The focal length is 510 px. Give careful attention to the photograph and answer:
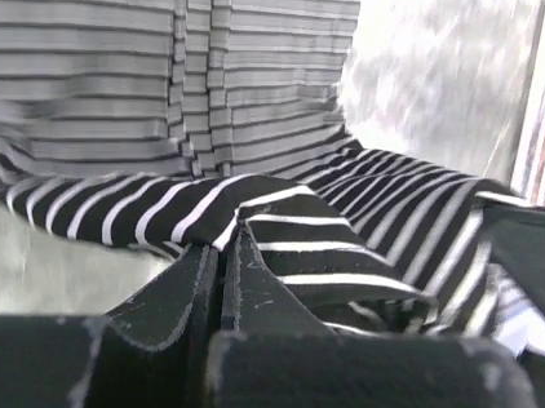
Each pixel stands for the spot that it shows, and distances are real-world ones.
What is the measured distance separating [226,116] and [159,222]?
0.378 feet

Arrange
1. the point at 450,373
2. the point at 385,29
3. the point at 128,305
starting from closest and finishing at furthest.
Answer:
the point at 450,373, the point at 128,305, the point at 385,29

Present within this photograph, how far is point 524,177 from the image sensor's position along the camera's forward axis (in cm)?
49.9

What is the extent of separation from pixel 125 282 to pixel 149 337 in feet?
0.644

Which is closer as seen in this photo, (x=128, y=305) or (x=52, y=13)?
(x=128, y=305)

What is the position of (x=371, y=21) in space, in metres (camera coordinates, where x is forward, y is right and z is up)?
(0.311, 0.061, 0.114)

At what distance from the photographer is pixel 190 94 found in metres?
0.238

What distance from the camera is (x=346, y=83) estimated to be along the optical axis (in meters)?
0.314

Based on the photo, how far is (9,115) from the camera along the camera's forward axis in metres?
0.189

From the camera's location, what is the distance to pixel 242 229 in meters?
0.139

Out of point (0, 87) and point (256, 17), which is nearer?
point (0, 87)

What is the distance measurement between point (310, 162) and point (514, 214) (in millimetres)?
119

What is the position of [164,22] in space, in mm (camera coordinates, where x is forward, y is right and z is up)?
(217, -48, 80)

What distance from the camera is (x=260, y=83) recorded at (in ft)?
0.863

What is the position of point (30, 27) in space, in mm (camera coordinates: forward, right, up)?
(184, -92, 67)

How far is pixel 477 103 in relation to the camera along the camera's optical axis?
0.431 meters

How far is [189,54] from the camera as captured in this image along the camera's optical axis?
0.231 m

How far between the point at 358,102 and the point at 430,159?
0.113 metres

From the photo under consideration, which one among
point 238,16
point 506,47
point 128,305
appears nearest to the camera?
point 128,305

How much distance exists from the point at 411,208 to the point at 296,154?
8.2 centimetres

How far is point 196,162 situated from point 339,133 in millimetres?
101

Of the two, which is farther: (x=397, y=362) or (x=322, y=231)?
(x=322, y=231)

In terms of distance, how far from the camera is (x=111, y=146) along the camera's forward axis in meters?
0.220
